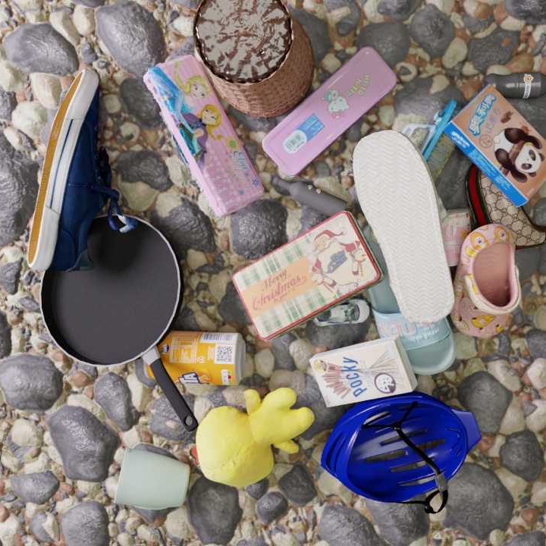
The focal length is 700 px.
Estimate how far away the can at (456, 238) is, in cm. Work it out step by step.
Opposite edges: (455, 209), (455, 266)
Physical span parallel to the image plane ≈ 8.2 cm
Apparent span = 266 - 209 = 57 px
Depth = focal length × physical span / apparent span = 700 × 8.2 / 57 = 100.7 cm
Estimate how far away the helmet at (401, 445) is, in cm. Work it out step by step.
Opposite edges: (337, 420), (459, 470)
Physical span parallel to the image plane ≈ 18.4 cm
Apparent span = √((459 - 337)² + (470 - 420)²) = 132 px
Depth = focal length × physical span / apparent span = 700 × 18.4 / 132 = 97.6 cm
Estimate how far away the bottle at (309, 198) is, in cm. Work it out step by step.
Opposite edges: (274, 176), (340, 211)
Physical span parallel to the image plane ≈ 11.1 cm
Apparent span = √((340 - 274)² + (211 - 176)²) = 75 px
Depth = focal length × physical span / apparent span = 700 × 11.1 / 75 = 103.6 cm
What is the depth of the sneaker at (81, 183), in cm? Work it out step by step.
Opposite edges: (94, 71), (54, 270)
Physical span parallel to the image plane ≈ 29.4 cm
Apparent span = √((94 - 54)² + (270 - 71)²) = 203 px
Depth = focal length × physical span / apparent span = 700 × 29.4 / 203 = 101.4 cm
